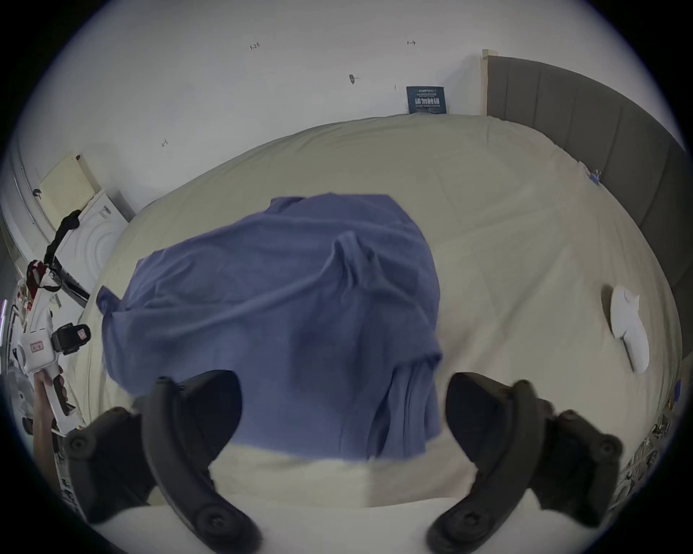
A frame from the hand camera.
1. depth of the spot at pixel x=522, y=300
15.5 centimeters
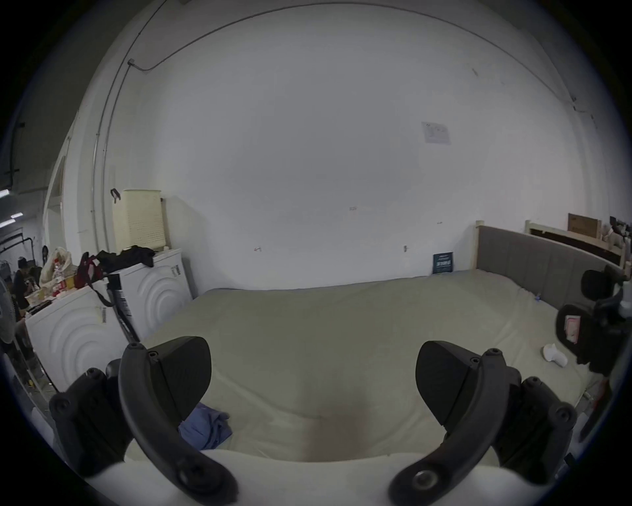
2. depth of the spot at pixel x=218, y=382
43.2 centimeters
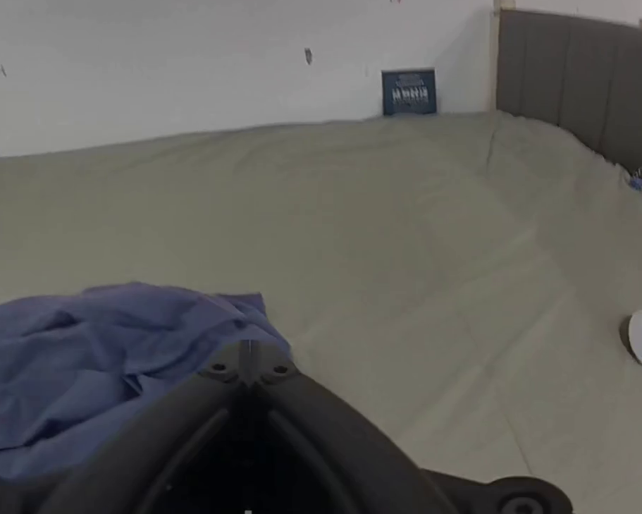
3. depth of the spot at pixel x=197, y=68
98.7 centimeters
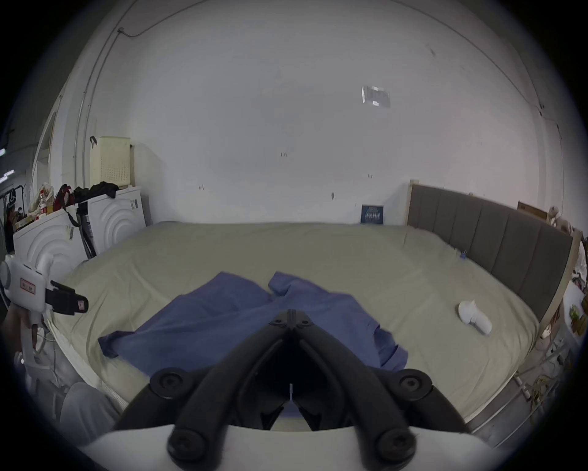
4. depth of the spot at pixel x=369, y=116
95.9 centimeters
